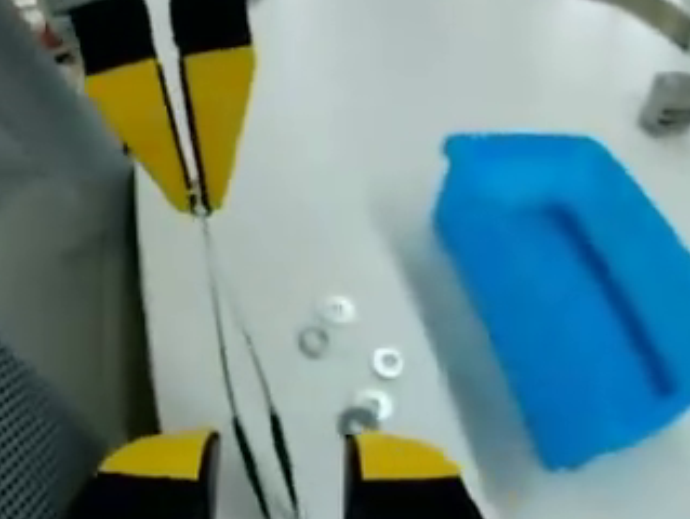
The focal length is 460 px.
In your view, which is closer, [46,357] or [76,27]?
[76,27]

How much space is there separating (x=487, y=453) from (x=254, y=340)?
11.2 cm

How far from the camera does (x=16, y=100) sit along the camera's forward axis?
174 mm

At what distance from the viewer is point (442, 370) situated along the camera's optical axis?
0.654ft

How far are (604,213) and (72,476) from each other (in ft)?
1.021

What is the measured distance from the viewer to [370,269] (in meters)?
0.230

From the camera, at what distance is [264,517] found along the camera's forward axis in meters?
0.146

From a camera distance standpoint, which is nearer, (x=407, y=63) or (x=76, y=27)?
(x=76, y=27)

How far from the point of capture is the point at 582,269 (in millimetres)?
252

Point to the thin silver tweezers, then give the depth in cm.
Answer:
(236, 351), 18.8 cm

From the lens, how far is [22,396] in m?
0.151

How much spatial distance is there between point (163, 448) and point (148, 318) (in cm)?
11.1

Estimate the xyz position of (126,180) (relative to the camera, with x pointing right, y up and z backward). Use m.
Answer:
(-0.131, 0.046, -0.250)

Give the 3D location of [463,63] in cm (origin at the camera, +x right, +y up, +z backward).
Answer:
(12.6, 19.3, -42.4)

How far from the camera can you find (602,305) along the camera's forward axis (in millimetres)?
236

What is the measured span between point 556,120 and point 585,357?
0.257 m

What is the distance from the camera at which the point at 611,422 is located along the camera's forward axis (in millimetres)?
134

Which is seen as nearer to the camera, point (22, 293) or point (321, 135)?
point (22, 293)

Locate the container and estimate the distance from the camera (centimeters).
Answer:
(582, 293), 24.0 centimeters
